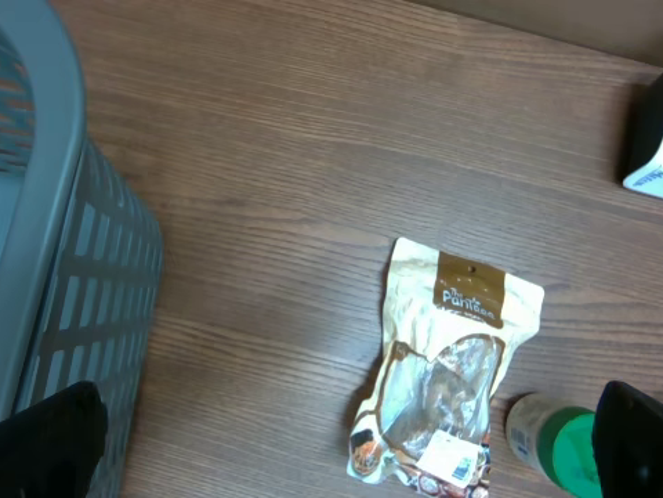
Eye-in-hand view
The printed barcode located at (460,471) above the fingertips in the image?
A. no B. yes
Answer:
A. no
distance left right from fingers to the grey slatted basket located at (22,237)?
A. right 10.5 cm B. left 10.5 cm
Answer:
B. left 10.5 cm
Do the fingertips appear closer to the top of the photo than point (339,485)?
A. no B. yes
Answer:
B. yes
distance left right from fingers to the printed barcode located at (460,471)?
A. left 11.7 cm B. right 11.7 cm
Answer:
B. right 11.7 cm
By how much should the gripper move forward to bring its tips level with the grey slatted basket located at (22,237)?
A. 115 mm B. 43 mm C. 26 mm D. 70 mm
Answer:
D. 70 mm
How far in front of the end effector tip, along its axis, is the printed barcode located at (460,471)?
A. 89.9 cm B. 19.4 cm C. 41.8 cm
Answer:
B. 19.4 cm
